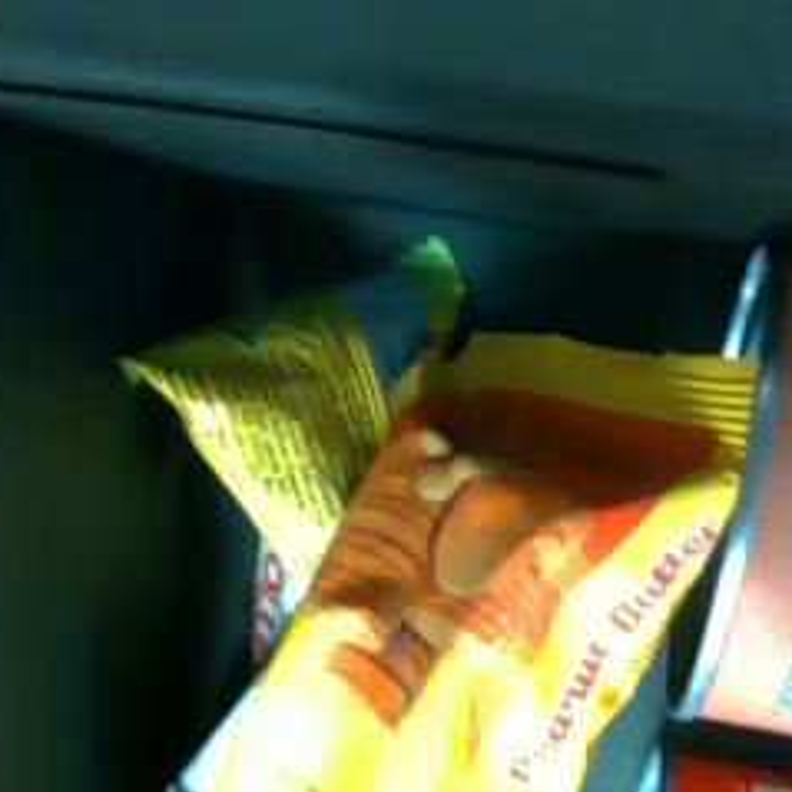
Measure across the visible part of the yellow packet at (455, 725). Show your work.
Actual span ~ 4.3 cm
Edge pixels: (290, 637), (576, 790)
Span in the image = sqrt((576 - 290)**2 + (790 - 637)**2) = 324 px
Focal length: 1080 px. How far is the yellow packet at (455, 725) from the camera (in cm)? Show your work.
Depth = focal length * actual span / span in the image = 1080 * 4.3 / 324 = 14.3 cm
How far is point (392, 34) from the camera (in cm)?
10.5
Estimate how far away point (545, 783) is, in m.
0.14
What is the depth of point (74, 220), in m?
0.14
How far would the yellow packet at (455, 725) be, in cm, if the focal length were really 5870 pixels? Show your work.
Depth = focal length * actual span / span in the image = 5870 * 4.3 / 324 = 77.9 cm
